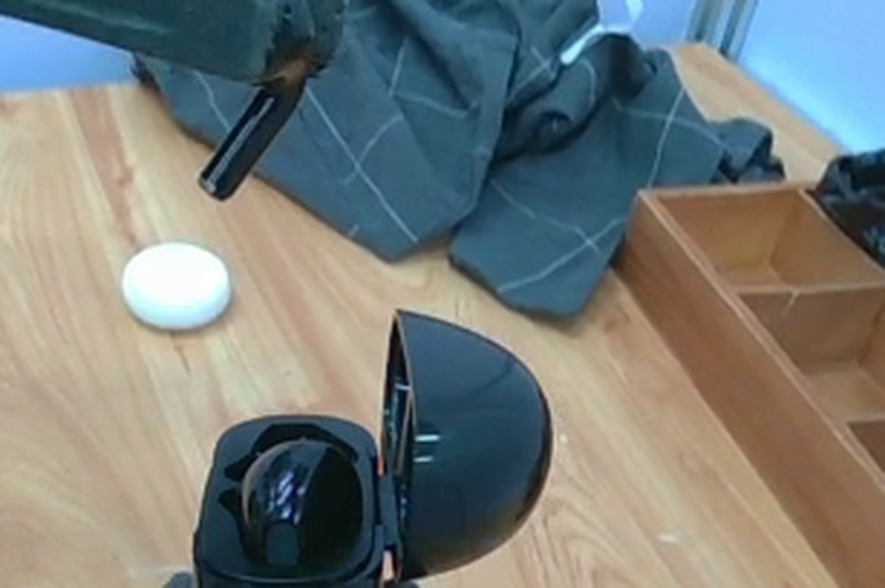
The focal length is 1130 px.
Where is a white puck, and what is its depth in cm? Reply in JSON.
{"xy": [177, 286], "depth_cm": 50.9}
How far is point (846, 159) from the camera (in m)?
0.557
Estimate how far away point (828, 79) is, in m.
0.760
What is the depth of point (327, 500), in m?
0.114
